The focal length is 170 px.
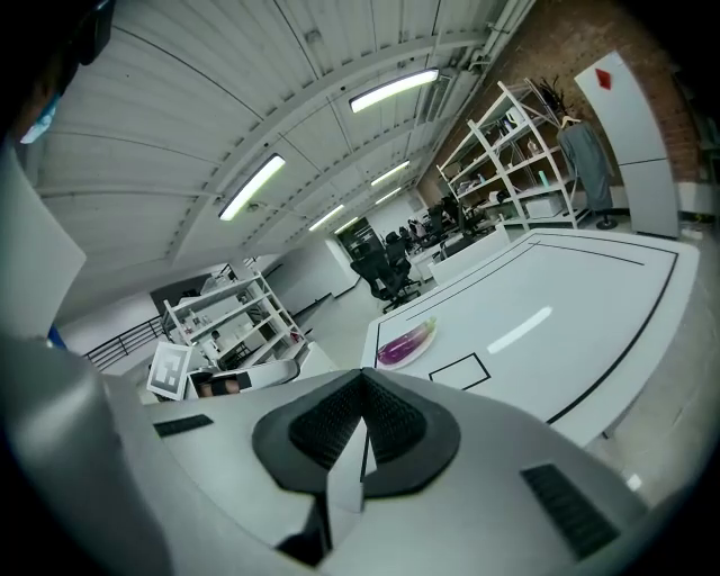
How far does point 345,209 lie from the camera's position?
17.042 feet

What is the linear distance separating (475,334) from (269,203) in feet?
12.98

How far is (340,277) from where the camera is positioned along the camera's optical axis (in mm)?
5542

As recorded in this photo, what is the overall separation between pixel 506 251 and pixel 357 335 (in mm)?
2447

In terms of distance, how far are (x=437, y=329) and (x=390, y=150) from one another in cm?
484.7

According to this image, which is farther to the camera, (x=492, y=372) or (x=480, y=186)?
(x=480, y=186)

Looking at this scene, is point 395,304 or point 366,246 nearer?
point 366,246

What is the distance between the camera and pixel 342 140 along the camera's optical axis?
2447 mm

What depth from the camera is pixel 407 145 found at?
12.105ft

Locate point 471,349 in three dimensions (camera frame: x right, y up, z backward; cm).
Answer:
(21.2, -12.2, -28.8)

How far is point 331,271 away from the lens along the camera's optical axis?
551.6 centimetres

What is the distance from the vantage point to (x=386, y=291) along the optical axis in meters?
2.29

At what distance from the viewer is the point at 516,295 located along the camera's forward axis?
31.8 cm

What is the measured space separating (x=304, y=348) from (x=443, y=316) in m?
3.70

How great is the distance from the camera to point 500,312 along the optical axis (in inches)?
12.44

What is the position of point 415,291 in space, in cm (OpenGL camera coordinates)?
(82.7, -7.3, -260.7)

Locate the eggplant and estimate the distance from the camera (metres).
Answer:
[406,342], 0.383 metres
